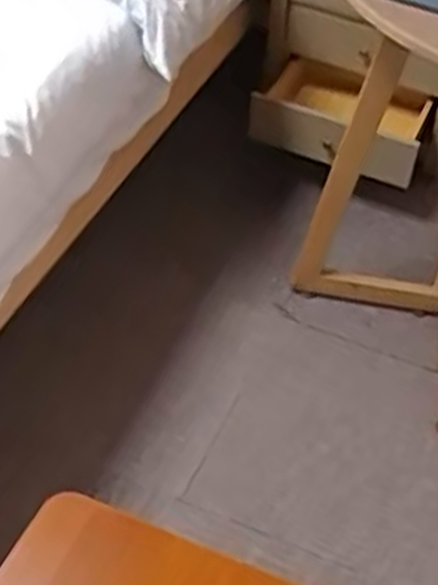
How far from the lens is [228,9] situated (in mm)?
1960

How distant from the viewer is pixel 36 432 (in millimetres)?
2016

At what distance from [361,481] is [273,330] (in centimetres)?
43.9

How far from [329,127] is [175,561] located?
5.209ft

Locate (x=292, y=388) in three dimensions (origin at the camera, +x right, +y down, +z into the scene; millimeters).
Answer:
(155, 203, 1853)

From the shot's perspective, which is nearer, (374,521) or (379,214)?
(374,521)

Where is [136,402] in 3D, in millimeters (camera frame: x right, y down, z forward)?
(-176, 235, 1893)

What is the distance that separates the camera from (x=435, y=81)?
2089mm

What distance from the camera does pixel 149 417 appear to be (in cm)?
177.4

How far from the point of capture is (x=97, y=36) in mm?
1502

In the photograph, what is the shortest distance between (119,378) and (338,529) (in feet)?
2.071

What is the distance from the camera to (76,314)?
2069mm

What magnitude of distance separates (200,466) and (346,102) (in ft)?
3.246

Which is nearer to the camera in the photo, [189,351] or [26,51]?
[26,51]

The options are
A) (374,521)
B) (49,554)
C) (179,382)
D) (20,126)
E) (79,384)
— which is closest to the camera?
(49,554)

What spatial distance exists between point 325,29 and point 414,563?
1278mm

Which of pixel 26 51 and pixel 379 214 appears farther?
pixel 379 214

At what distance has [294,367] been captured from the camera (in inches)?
73.55

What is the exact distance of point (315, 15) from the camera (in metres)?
2.174

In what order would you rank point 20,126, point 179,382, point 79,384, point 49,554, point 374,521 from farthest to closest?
point 79,384
point 179,382
point 374,521
point 20,126
point 49,554

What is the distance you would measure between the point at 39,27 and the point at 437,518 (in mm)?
1111

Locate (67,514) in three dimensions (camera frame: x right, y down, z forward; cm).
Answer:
(-11.5, 16.9, 67.3)

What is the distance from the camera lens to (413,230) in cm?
214.1
